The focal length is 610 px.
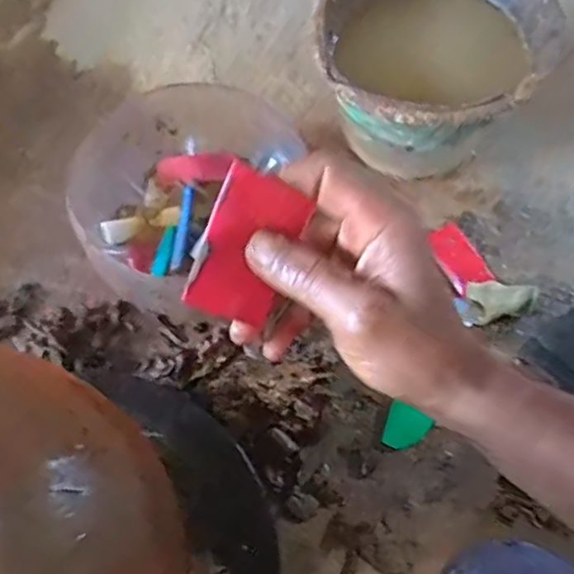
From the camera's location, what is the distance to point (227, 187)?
289 mm

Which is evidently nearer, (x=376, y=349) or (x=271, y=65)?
(x=376, y=349)

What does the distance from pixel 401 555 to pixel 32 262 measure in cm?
51.7

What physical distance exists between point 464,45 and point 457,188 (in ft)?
0.598

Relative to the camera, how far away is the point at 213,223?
292mm

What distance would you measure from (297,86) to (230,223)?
596 millimetres

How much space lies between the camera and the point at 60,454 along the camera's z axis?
26.7 centimetres

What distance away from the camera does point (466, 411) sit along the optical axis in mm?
293

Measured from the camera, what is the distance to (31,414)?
0.271 metres

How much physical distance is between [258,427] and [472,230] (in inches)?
13.48

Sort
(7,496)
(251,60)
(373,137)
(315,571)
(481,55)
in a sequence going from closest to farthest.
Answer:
(7,496), (315,571), (373,137), (481,55), (251,60)

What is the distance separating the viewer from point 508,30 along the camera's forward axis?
0.727m

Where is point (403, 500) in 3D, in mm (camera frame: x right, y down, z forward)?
(114, 209, 590)

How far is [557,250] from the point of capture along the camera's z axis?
71.2 centimetres

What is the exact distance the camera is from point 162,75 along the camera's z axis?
797mm

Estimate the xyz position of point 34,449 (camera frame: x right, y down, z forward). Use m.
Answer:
(-0.110, 0.071, 0.259)

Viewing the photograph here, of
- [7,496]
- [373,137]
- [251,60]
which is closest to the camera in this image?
[7,496]

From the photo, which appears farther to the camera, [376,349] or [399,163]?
[399,163]

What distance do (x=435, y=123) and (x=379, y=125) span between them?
7.6 centimetres

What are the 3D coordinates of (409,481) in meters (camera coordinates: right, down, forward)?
(0.120, 0.191, 0.594)

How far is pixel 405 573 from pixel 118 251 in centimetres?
44.3

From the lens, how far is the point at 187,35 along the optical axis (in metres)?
0.859

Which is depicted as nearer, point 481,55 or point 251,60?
point 481,55
